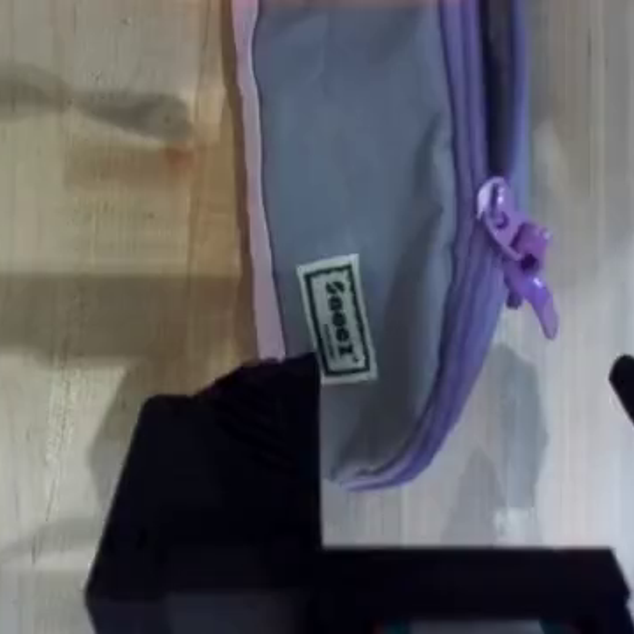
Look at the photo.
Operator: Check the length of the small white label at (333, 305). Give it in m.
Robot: 0.037 meters
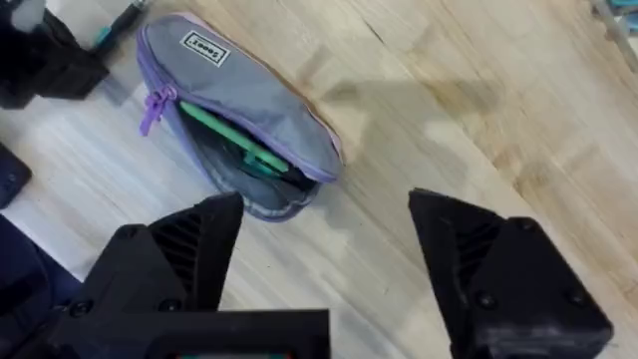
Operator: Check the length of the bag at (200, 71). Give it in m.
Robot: 0.201 meters
